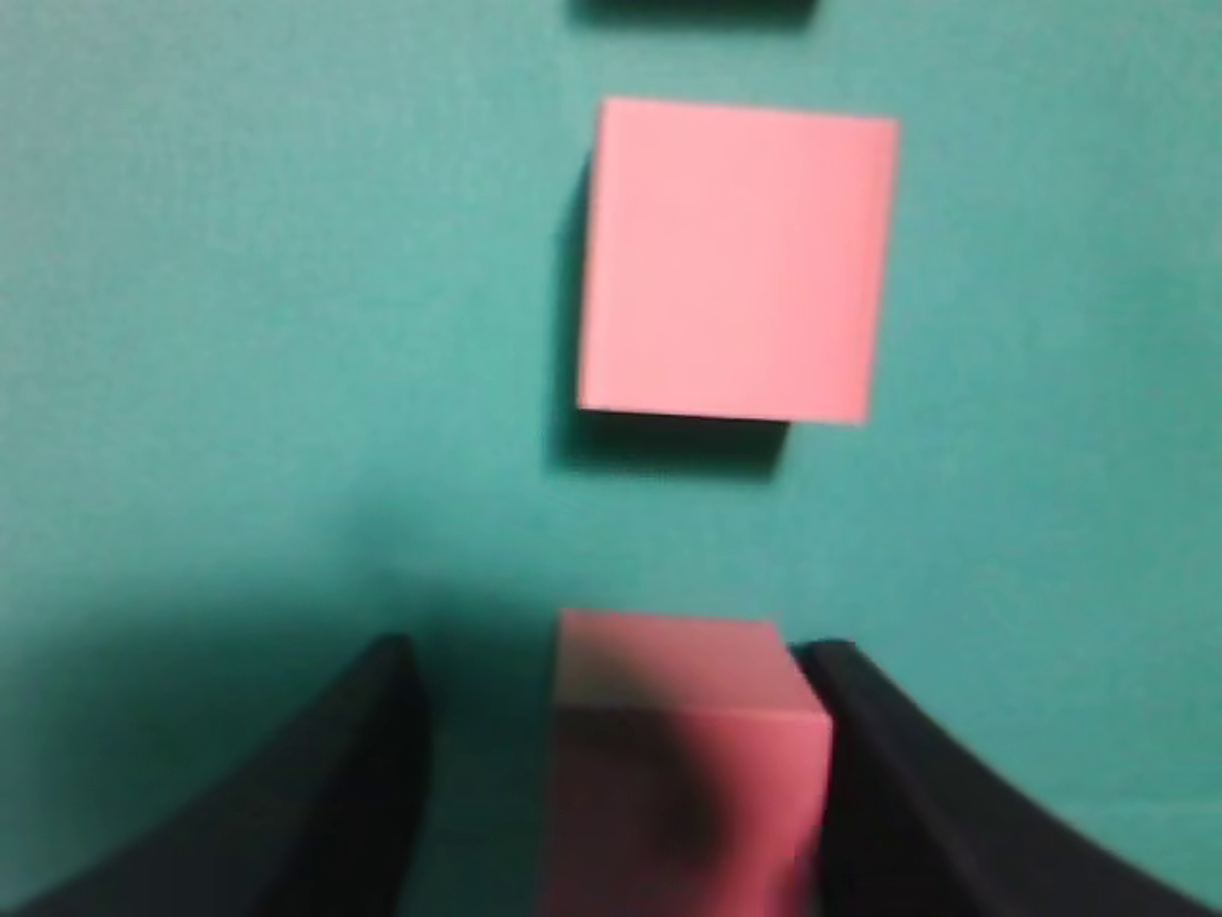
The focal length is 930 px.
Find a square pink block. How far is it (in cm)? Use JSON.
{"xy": [736, 256], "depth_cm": 9.5}
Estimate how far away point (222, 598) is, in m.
0.128
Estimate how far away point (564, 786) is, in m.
0.098
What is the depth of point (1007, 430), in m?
0.127
